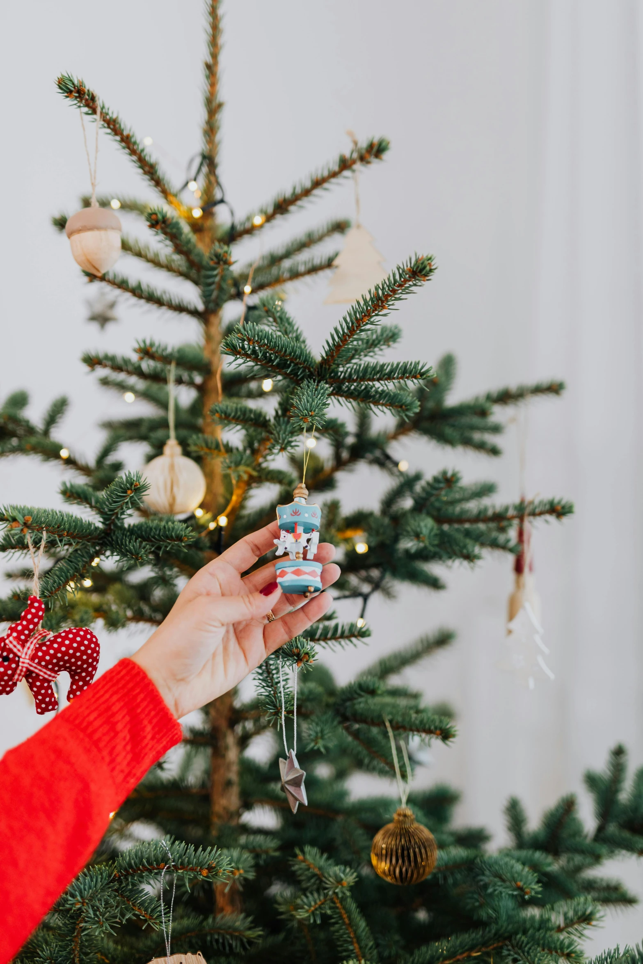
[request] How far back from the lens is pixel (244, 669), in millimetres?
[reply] approx. 620 millimetres
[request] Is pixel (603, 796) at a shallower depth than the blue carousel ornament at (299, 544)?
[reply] no
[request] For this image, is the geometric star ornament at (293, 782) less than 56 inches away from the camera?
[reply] yes
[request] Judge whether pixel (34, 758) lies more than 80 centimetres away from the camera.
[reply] no
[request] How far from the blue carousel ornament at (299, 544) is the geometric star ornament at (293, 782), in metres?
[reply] approx. 0.163 metres
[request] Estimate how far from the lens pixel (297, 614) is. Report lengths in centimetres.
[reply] approx. 62.5 centimetres
